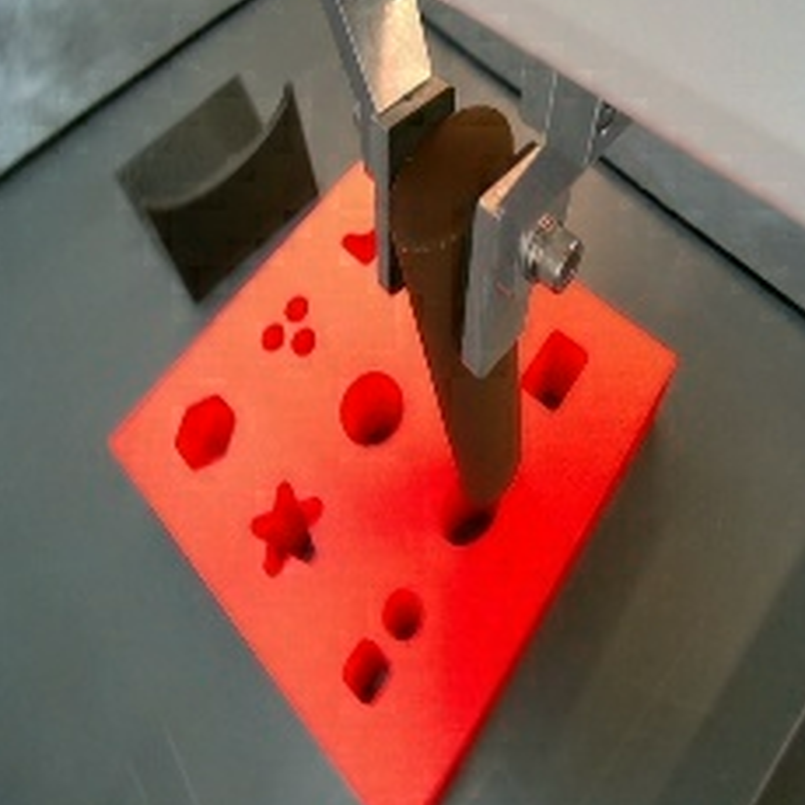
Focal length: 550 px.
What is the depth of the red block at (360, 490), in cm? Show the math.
Real size ≈ 23.4 cm
Edge pixels: (166, 379), (551, 601)
Size in the image = √((551 − 166)² + (601 − 379)²) = 444 px
Depth = focal length × real size / size in the image = 550 × 23.4 / 444 = 29.0 cm
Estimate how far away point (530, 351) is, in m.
0.30
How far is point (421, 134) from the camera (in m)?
0.13
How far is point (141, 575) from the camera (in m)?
0.33
